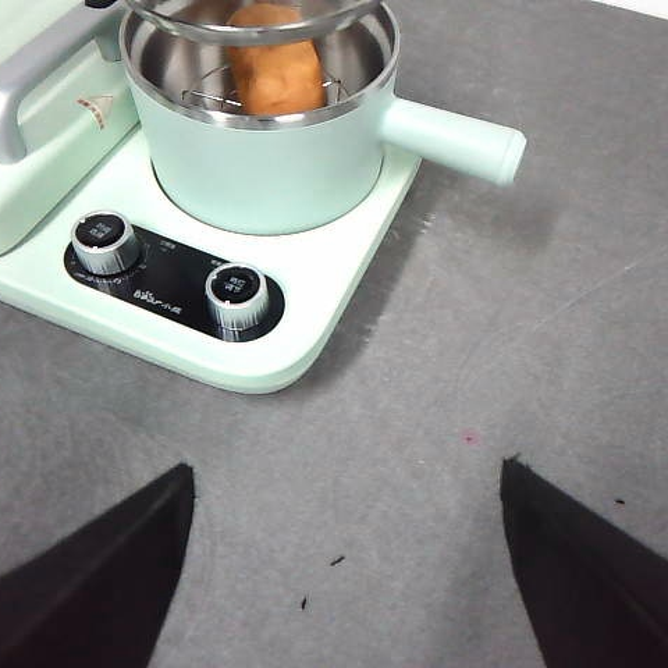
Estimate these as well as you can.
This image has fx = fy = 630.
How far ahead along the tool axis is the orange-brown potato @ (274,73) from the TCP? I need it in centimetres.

approx. 27.4 cm

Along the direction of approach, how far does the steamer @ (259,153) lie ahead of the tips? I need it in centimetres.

approx. 23.9 cm

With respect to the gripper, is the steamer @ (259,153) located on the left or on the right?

left

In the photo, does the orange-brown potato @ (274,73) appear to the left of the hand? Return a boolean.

true

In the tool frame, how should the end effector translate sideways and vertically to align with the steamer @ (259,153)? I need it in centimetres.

left: 4.6 cm and up: 4.0 cm

